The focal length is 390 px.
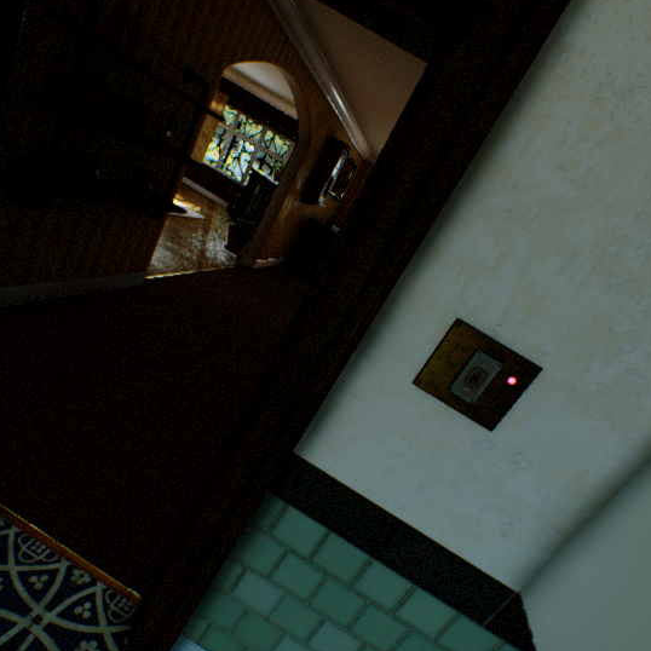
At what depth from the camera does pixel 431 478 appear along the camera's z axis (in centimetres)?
110

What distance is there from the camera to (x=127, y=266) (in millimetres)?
3971

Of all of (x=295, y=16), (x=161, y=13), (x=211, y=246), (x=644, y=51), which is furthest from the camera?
(x=211, y=246)

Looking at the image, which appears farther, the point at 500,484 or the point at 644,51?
the point at 500,484

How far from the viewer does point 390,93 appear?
16.1ft

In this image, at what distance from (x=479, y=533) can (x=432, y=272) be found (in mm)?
779

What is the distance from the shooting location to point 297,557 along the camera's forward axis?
4.15 feet

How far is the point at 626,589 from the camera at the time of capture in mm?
822

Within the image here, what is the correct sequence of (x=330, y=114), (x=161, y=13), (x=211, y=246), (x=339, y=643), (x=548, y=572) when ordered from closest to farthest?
(x=548, y=572)
(x=339, y=643)
(x=161, y=13)
(x=330, y=114)
(x=211, y=246)

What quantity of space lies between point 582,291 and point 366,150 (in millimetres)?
9829

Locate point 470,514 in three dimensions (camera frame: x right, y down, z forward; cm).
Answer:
(43, 56, 110)

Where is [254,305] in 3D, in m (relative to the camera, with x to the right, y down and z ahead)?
(-1.00, -0.27, 5.59)

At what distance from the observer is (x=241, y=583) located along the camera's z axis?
1.34 meters

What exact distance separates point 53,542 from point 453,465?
1.75m

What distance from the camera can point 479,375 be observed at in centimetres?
100

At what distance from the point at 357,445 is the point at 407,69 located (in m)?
4.07

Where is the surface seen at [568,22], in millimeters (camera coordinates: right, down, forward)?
(515, -637, 833)

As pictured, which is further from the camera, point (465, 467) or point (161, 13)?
point (161, 13)

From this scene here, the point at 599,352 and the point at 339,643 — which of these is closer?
the point at 599,352

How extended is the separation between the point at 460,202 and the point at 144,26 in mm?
2946

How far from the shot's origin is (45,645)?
1377 mm

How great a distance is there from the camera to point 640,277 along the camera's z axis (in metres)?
0.89

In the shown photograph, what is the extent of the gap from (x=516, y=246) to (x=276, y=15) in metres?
4.18
